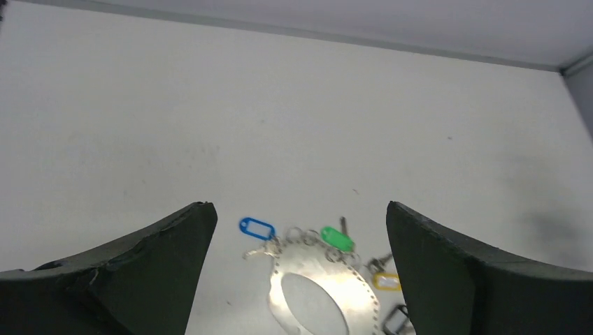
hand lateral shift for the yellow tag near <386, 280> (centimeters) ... right by 12
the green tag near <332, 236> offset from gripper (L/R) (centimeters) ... right by 4
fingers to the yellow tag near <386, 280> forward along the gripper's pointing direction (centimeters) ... 7
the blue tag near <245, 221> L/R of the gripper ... left
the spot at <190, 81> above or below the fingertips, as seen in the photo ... above
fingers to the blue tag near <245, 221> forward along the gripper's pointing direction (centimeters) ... 11
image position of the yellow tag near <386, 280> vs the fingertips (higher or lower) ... lower
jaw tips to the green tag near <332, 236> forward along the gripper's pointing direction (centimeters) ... 11
